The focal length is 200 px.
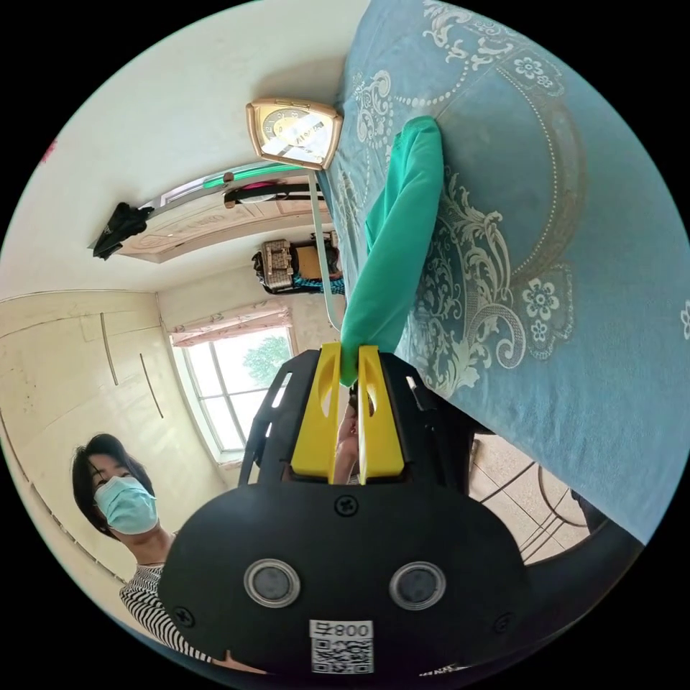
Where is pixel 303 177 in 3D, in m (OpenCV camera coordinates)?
(-0.270, -1.116, 1.001)

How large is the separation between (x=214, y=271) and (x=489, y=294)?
13.593 ft

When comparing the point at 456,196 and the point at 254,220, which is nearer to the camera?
the point at 456,196

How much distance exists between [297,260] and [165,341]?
3431 millimetres

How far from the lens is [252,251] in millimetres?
2723

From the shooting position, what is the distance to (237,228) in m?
2.001

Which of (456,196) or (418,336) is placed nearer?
(456,196)

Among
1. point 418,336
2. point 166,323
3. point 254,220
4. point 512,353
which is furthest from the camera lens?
point 166,323

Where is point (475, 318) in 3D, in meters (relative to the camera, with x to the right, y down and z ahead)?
(0.198, -0.048, 0.265)

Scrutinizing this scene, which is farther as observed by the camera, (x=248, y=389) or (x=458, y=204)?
(x=248, y=389)

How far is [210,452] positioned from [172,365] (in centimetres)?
231.1

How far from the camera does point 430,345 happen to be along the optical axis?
1.299ft

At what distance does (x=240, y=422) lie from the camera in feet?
14.190

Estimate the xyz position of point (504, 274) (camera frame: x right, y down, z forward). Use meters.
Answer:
(0.203, -0.095, 0.197)

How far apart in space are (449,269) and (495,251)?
0.335 feet

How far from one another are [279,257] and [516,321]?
279.4 cm

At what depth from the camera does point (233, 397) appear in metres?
4.153

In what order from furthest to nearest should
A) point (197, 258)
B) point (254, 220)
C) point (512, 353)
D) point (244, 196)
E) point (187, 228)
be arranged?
point (197, 258), point (254, 220), point (187, 228), point (244, 196), point (512, 353)

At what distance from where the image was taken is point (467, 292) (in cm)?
27.1

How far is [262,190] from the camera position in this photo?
1.015 meters

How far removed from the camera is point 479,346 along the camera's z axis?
265 millimetres

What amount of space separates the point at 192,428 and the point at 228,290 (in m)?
3.263

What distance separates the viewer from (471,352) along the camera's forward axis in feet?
0.933
